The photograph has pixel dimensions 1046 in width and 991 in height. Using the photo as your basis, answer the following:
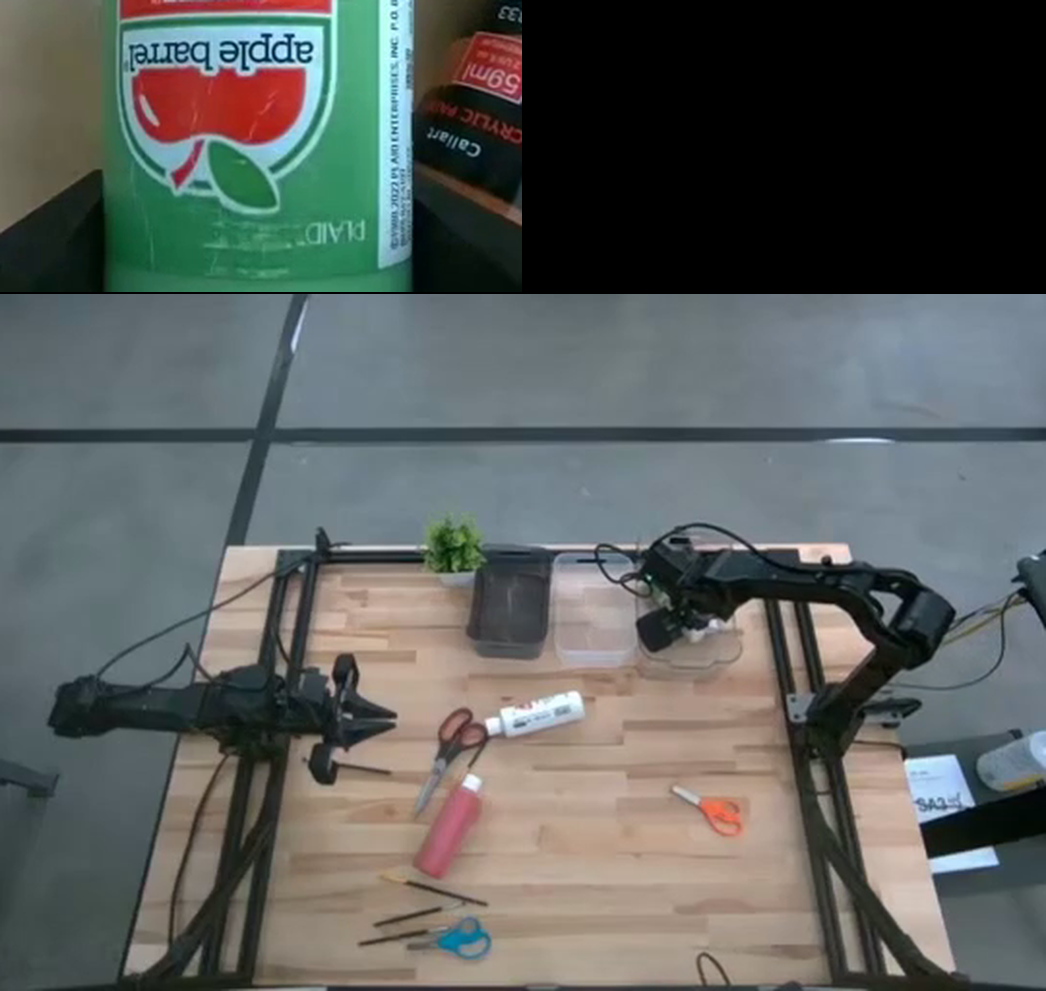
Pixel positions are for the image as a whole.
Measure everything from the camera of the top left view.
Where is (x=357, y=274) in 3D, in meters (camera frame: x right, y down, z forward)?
(0.012, 0.016, 0.079)

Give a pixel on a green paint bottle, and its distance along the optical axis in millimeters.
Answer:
(256, 84), 73 millimeters

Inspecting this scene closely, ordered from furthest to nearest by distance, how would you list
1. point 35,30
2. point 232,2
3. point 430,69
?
point 430,69
point 35,30
point 232,2

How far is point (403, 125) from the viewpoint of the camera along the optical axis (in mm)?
84

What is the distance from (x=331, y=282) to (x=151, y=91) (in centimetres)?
3.3

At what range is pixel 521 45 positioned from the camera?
12.4cm

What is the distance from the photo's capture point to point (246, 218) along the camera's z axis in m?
0.075

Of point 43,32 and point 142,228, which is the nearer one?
point 142,228

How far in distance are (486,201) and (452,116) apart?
0.018 m

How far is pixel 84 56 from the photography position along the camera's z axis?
123 millimetres

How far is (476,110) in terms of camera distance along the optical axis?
4.98 inches

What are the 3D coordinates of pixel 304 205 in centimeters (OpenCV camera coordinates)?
(0.5, 0.7, 7.6)

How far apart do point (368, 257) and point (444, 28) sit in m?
0.085

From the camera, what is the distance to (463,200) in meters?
0.093

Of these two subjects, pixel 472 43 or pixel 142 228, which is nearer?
pixel 142 228

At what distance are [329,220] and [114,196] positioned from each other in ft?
0.096

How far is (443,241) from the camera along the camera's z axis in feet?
0.278

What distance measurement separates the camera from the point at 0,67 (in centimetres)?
11.9
